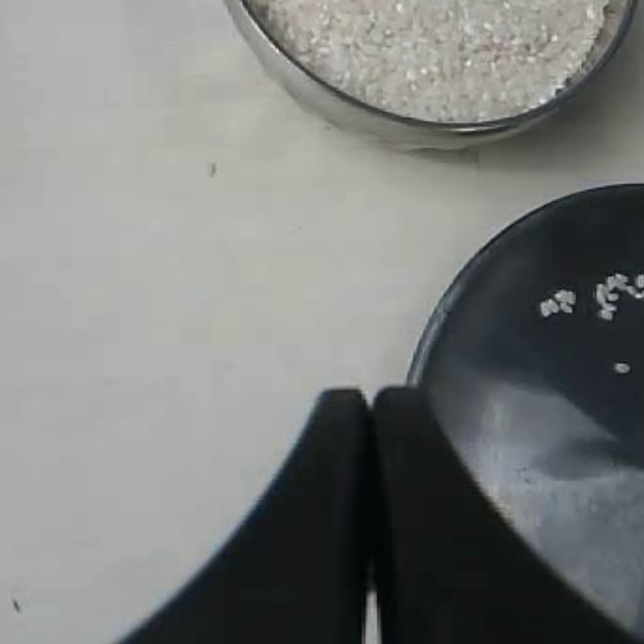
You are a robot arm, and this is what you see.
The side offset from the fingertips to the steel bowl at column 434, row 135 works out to 21 millimeters to the right.
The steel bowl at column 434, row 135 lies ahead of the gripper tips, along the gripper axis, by 162 millimeters.
